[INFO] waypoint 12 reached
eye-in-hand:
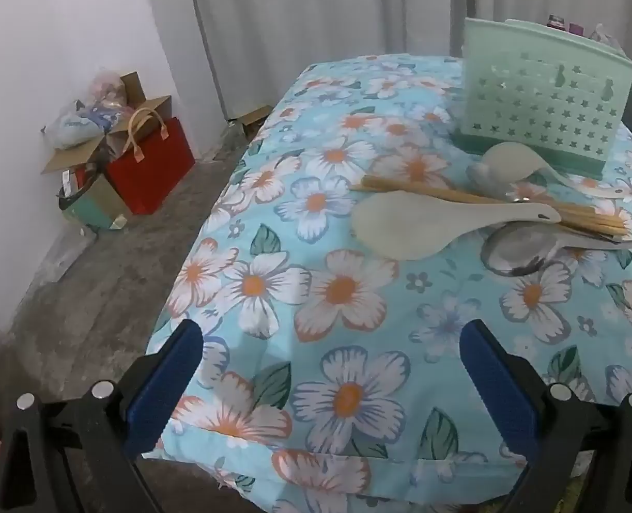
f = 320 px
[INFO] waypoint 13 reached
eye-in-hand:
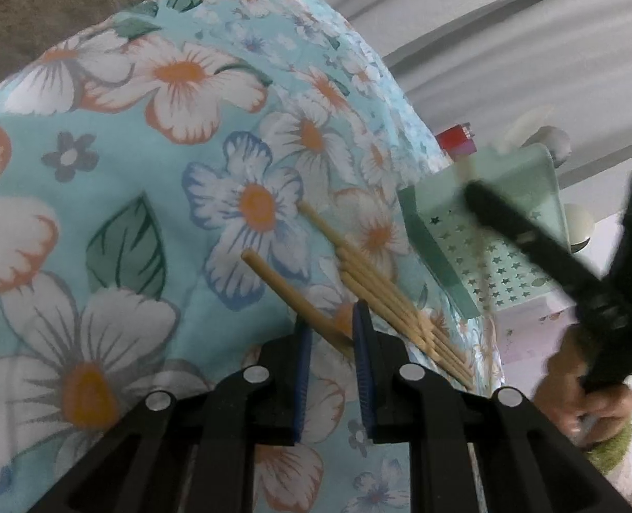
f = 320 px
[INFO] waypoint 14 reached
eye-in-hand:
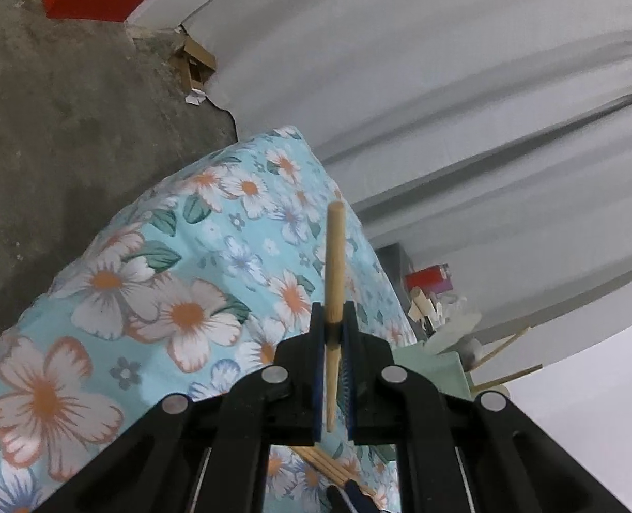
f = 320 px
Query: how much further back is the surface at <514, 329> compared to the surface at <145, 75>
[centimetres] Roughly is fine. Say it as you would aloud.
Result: sixty-one centimetres
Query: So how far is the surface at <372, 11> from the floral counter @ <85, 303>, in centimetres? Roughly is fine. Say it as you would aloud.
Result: one hundred sixteen centimetres
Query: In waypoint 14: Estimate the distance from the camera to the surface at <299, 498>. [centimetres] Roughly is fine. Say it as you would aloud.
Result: twenty centimetres
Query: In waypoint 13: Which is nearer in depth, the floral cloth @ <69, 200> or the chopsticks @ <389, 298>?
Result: the floral cloth
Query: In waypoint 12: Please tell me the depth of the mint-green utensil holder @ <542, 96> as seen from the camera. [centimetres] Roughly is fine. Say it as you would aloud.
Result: twenty centimetres
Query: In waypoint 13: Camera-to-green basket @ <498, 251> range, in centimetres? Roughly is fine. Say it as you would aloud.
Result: twenty-five centimetres
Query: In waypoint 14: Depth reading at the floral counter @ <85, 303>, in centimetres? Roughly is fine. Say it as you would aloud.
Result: fourteen centimetres
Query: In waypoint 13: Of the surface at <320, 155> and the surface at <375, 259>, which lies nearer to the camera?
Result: the surface at <320, 155>
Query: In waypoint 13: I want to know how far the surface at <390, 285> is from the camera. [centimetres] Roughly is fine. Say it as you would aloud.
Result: eighteen centimetres
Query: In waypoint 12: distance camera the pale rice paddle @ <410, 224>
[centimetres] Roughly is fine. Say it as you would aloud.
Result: twenty-two centimetres
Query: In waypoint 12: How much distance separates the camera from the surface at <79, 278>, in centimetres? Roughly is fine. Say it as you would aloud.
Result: ninety-two centimetres
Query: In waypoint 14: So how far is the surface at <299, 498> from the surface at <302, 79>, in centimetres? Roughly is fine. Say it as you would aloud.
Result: one hundred seventeen centimetres
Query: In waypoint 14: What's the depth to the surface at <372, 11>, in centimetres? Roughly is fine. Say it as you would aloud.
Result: eighty-four centimetres
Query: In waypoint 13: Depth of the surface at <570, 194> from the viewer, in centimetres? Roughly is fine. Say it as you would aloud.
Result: one hundred twelve centimetres
